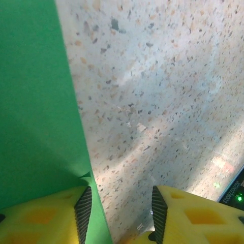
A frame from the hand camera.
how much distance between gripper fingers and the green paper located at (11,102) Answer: 6.3 centimeters.
